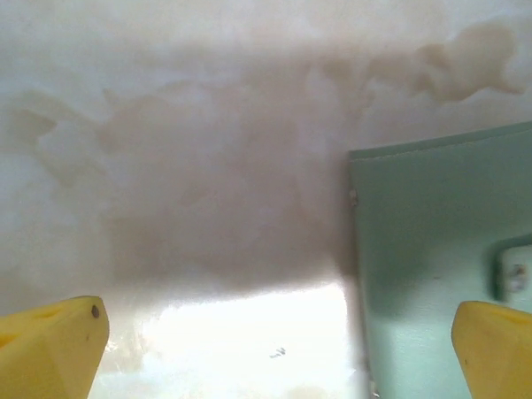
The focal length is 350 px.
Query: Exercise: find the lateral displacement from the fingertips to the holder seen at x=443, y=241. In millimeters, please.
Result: 54 millimeters to the right
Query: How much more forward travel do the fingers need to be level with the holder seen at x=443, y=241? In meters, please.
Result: around 0.027 meters
